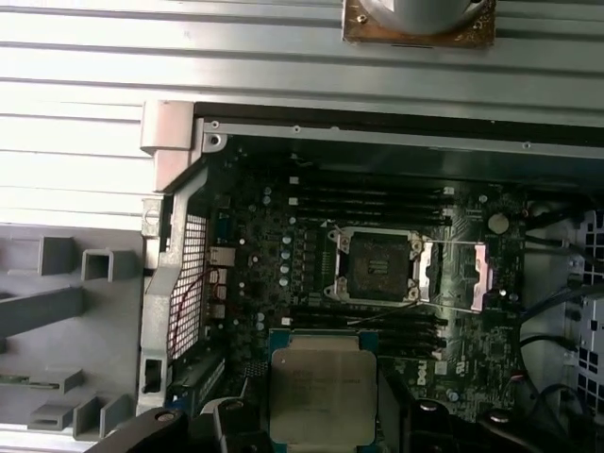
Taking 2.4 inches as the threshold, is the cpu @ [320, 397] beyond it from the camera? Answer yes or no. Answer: yes
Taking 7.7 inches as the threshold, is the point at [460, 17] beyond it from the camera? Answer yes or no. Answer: yes
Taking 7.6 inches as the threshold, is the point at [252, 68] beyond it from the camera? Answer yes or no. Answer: yes
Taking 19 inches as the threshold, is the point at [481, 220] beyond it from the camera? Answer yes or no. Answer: no
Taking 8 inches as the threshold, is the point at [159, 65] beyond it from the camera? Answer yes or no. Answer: yes
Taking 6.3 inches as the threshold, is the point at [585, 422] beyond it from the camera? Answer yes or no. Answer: yes
